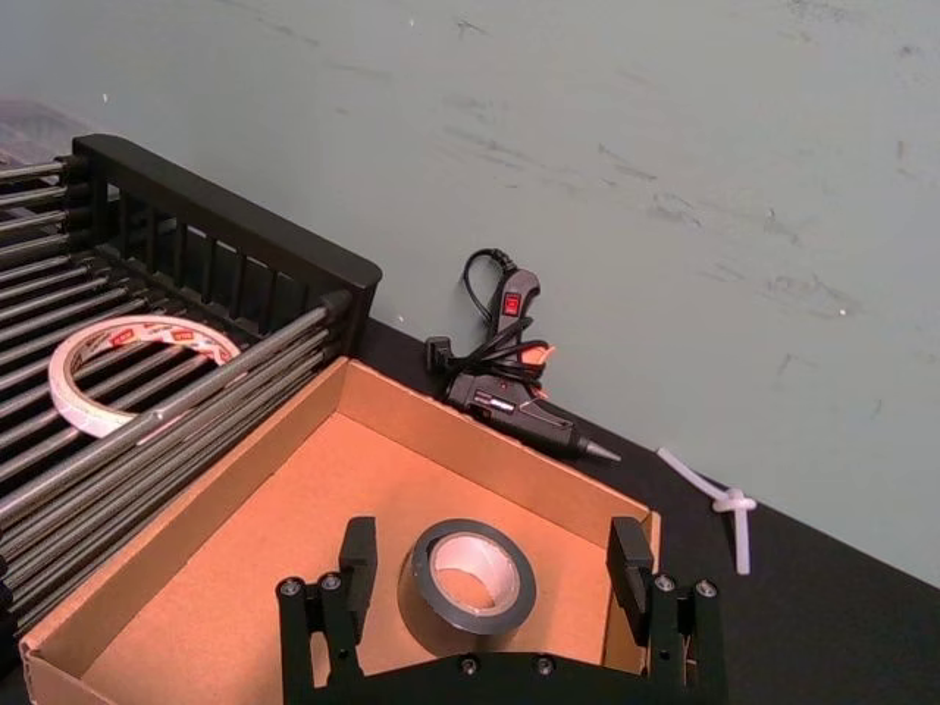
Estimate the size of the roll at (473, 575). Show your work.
True size: about 6.3 cm
Endpoints: (422, 644), (504, 535)
Apparent size = sqrt((504 - 422)^2 + (644 - 535)^2) = 136 px
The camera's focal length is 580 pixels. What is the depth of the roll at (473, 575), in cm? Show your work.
Distance = focal length * true size / apparent size = 580 * 6.3 / 136 = 26.9 cm
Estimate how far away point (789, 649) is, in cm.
32.2
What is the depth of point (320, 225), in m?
0.446
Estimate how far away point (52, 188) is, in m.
0.351
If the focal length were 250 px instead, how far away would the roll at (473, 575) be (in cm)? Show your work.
Distance = focal length * true size / apparent size = 250 * 6.3 / 136 = 11.6 cm
